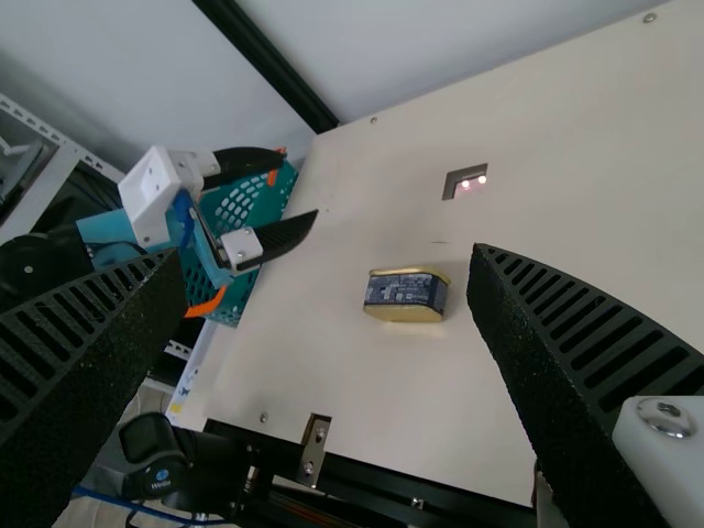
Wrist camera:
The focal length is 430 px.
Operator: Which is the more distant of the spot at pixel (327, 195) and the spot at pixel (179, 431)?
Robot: the spot at pixel (327, 195)
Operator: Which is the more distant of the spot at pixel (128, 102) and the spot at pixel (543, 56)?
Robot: the spot at pixel (128, 102)
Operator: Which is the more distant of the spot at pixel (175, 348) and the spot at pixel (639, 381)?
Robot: the spot at pixel (175, 348)
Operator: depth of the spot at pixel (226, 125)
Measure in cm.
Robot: 107.7 centimetres
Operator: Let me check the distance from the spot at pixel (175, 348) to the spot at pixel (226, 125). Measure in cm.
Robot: 70.6 centimetres
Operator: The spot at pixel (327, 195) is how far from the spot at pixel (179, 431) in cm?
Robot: 45.6 centimetres
